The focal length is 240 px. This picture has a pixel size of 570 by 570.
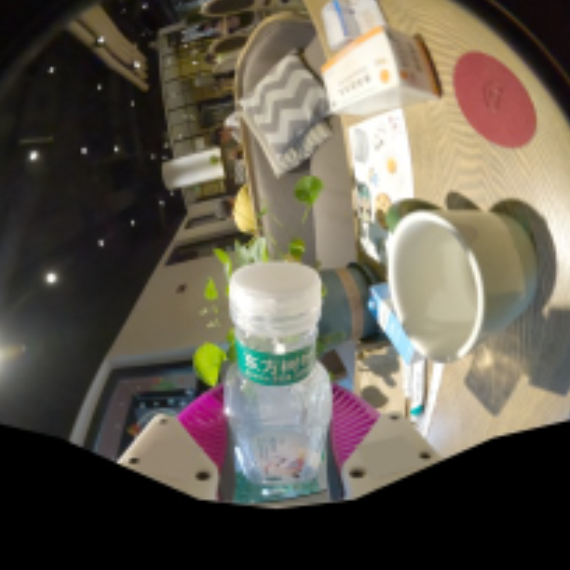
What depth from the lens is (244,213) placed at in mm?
1970

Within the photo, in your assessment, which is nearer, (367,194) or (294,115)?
(367,194)

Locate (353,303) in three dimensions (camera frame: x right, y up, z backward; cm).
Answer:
(10.0, -2.6, -34.8)

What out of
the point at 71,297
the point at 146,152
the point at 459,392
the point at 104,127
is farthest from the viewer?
the point at 146,152

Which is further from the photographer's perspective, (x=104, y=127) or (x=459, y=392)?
(x=104, y=127)

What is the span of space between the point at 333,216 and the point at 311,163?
0.324 metres

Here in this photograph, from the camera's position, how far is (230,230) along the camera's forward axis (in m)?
4.454

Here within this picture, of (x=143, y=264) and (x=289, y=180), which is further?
(x=143, y=264)

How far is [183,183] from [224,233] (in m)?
1.444

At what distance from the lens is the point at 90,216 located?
222.5 centimetres

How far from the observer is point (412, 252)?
14.5 centimetres

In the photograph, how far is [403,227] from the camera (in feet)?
0.429

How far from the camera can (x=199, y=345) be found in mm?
1769

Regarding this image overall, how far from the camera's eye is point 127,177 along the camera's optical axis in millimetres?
3161

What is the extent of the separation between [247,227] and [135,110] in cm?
435.6

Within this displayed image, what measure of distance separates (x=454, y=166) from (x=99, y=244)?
3.297m

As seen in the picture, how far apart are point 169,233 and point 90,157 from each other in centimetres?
252.4

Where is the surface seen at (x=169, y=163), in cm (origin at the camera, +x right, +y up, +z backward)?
(-231.8, 246.8, -408.3)

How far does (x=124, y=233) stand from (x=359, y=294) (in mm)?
3678

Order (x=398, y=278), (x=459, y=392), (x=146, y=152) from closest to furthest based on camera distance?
(x=398, y=278)
(x=459, y=392)
(x=146, y=152)

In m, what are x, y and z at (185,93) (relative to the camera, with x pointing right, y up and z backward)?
(-2.348, 4.660, -4.117)

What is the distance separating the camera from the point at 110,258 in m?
2.514

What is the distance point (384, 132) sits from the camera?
240mm
